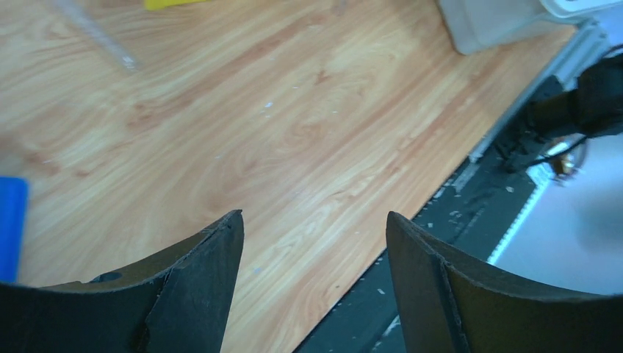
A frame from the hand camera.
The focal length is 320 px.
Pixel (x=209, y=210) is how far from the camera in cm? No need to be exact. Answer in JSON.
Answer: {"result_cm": 31}
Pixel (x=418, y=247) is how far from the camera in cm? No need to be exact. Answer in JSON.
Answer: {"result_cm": 10}
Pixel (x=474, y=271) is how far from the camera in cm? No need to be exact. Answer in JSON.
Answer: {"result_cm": 8}
